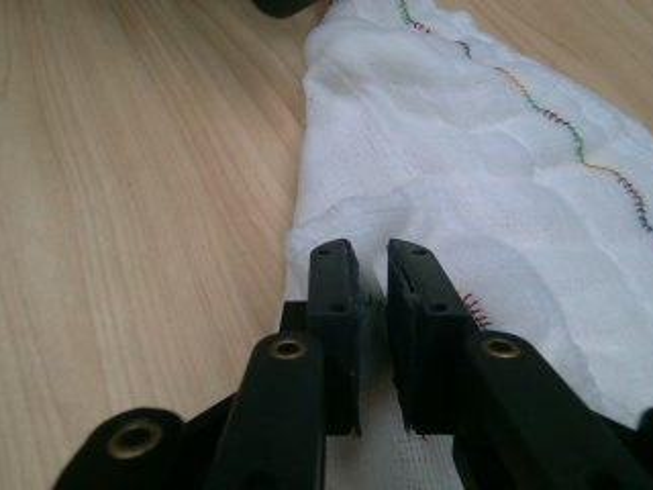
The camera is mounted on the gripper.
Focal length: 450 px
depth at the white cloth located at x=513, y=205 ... 0.139 m
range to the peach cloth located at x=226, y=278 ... peach cloth not found
